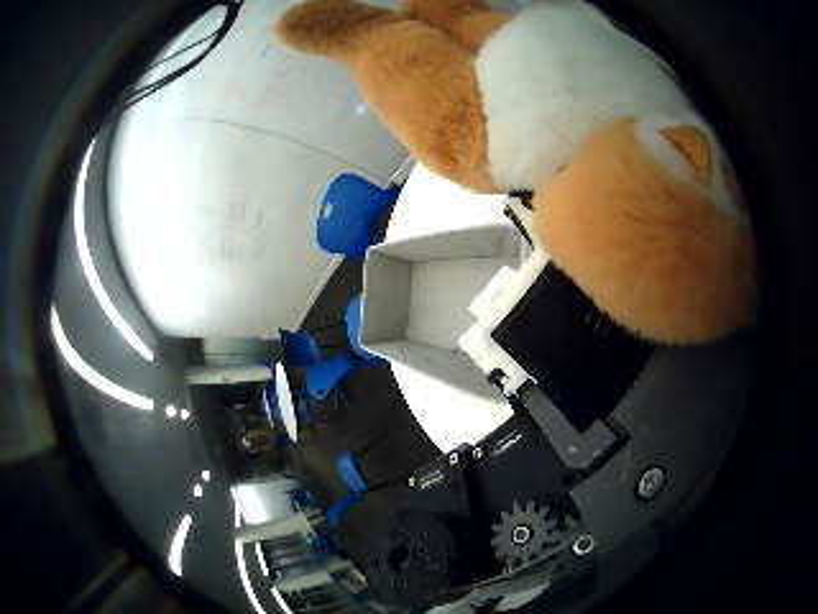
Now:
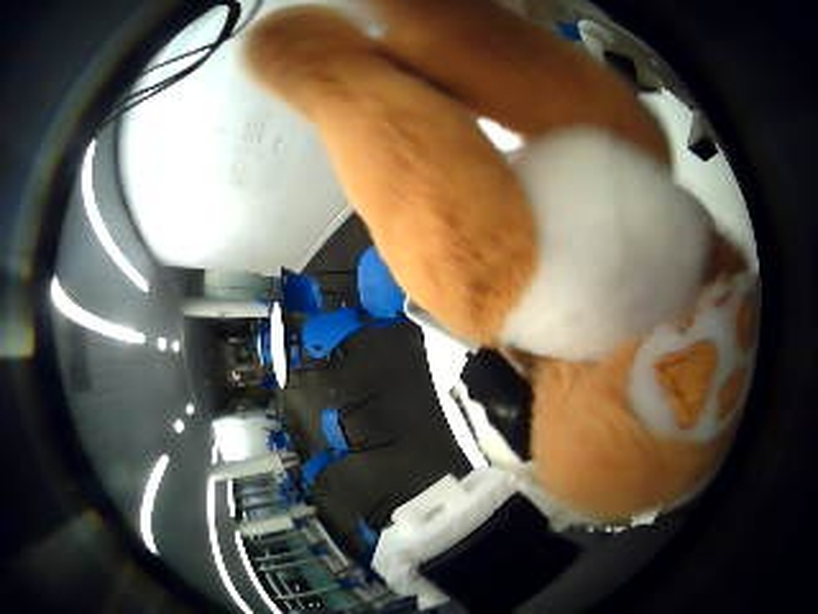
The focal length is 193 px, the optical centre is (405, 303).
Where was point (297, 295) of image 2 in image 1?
[297, 350]
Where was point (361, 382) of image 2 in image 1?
[370, 425]
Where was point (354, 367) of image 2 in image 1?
[360, 411]
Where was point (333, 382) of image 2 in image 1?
[341, 431]
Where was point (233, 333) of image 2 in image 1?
[240, 400]
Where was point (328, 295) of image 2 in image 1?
[324, 348]
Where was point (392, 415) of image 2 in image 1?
[404, 450]
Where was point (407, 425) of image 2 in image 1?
[420, 456]
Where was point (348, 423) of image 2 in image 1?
[363, 463]
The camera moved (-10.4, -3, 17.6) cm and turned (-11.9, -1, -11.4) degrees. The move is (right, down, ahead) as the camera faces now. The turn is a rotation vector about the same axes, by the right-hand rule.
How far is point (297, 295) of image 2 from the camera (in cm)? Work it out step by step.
In image 1: (297, 350)
Lens distortion: too large to triangulate
Depth: about 161.5 cm
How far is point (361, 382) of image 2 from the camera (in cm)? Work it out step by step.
In image 1: (370, 425)
Lens distortion: too large to triangulate
Depth: about 212.7 cm
